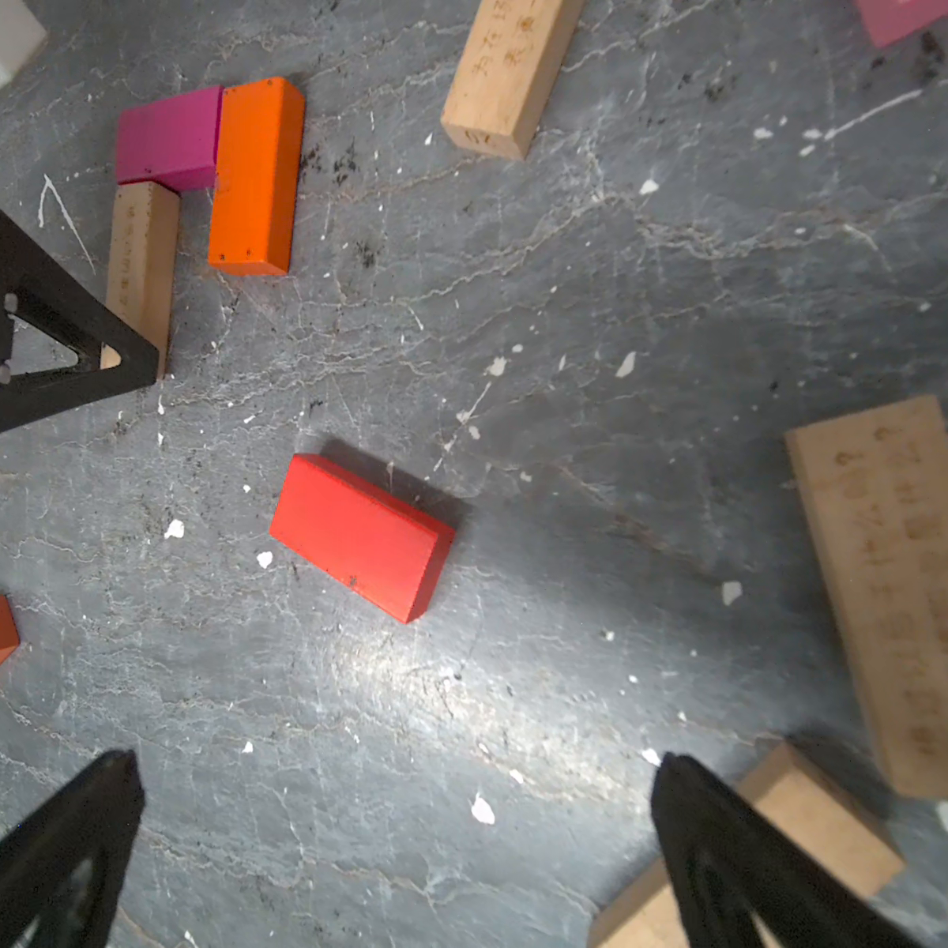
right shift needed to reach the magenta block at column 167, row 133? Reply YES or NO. NO.
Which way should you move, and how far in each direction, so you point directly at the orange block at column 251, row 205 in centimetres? left 5.7, up 8.3
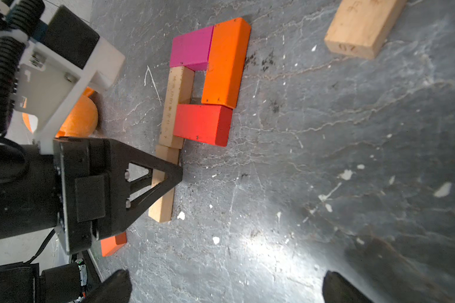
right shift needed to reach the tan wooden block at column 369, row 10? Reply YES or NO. YES.
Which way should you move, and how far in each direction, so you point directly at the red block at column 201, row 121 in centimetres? left 2.6, up 4.4
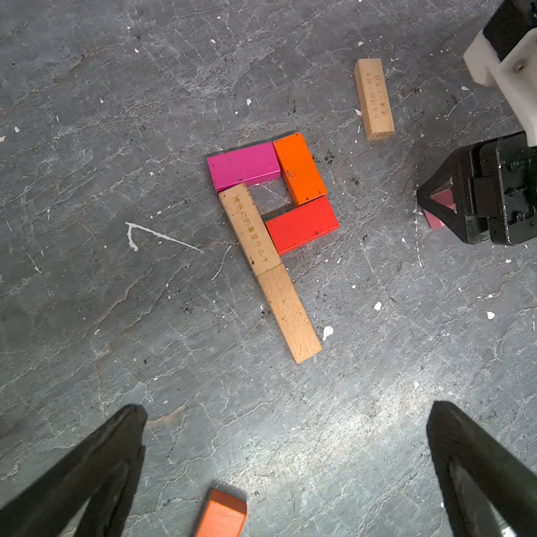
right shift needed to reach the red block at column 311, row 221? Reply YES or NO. YES.
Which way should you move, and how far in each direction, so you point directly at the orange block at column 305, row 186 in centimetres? right 1.6, up 1.4
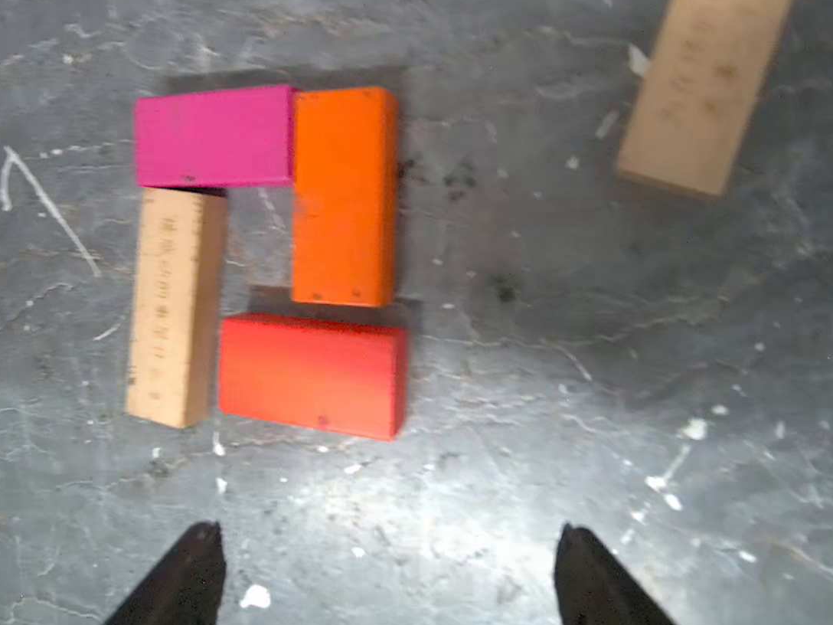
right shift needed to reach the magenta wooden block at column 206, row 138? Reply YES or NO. NO.
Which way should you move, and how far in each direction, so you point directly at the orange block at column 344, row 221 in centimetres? left 1.7, up 2.7
